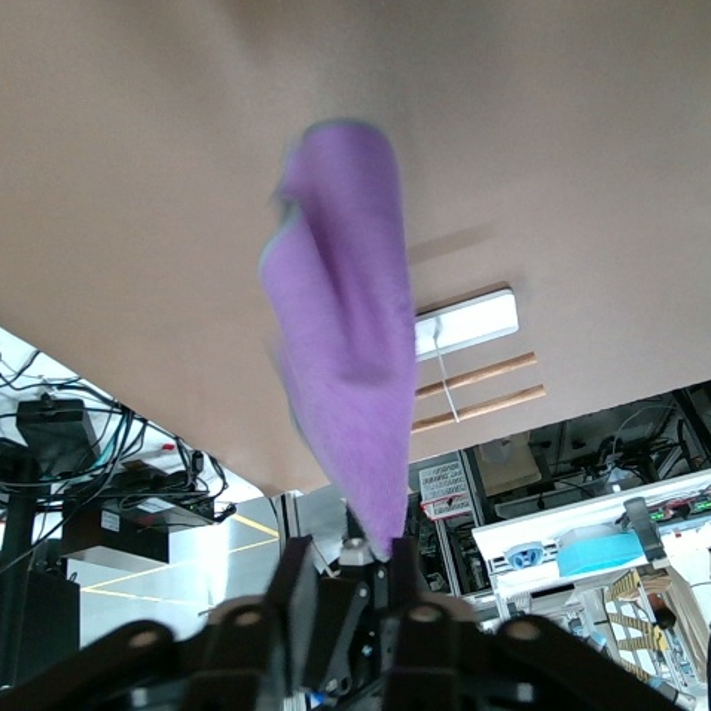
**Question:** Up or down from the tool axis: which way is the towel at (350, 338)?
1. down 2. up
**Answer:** 2.

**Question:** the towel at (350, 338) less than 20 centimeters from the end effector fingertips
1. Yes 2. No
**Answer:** 1.

